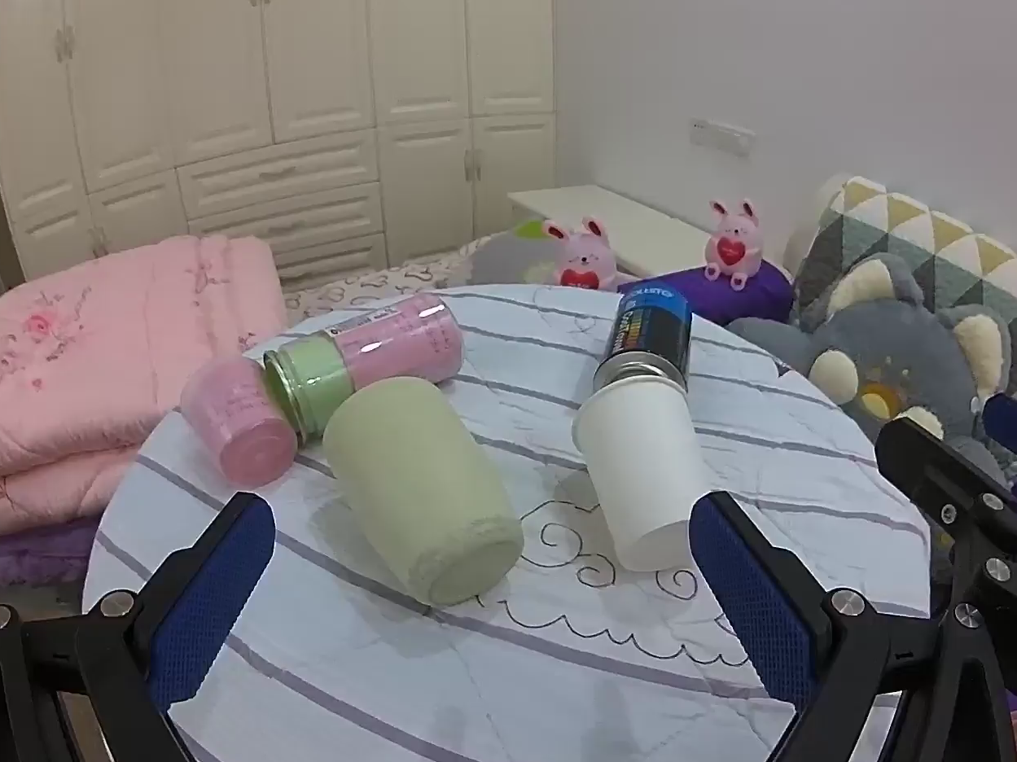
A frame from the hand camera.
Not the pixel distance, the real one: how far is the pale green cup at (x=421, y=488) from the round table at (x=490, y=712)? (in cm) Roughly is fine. Around 11 centimetres.
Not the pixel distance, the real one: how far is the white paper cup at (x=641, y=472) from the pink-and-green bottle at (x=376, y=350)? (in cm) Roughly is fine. Around 19 centimetres.
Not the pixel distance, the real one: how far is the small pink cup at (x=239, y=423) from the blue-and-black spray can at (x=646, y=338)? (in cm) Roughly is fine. Around 26 centimetres.
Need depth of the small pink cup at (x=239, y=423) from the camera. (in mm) It's about 273 millimetres away.
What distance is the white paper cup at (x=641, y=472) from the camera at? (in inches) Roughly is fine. About 9 inches.
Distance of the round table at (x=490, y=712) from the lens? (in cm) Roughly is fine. About 18 centimetres.
